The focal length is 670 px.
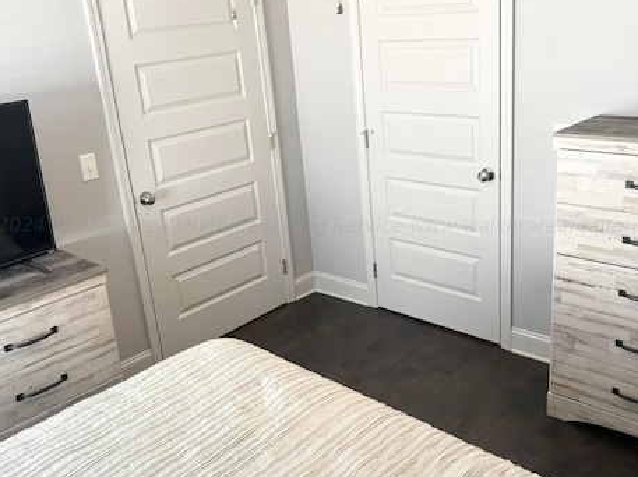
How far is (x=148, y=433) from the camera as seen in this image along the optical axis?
5.97ft

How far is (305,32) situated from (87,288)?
1951 mm

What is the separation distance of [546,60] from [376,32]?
93cm

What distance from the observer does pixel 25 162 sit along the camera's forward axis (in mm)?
2638

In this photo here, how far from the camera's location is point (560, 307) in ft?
8.65

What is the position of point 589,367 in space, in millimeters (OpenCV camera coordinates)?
(1072, 511, 2632)

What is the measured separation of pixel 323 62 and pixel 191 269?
1.36 metres

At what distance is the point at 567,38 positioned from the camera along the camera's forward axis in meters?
2.75

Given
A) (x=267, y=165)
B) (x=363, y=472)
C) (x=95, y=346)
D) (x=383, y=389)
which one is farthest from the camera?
(x=267, y=165)

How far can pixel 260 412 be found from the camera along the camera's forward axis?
187 centimetres

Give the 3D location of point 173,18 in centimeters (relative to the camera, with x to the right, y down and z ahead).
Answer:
(-71, -107, 326)

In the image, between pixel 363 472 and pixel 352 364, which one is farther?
pixel 352 364

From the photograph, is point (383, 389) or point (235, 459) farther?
point (383, 389)

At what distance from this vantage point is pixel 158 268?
3450 mm

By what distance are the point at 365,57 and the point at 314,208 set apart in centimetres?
103

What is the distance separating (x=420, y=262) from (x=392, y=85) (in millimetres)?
970

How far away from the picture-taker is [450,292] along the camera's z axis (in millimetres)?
3581

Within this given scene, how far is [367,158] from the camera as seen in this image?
3.69m

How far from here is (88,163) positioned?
10.0ft

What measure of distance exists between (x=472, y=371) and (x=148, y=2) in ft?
7.70

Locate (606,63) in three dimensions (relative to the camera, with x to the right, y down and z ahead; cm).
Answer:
(117, -71, 267)

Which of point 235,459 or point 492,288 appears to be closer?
point 235,459

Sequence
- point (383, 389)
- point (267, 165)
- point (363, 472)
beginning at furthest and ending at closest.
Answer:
point (267, 165) > point (383, 389) > point (363, 472)
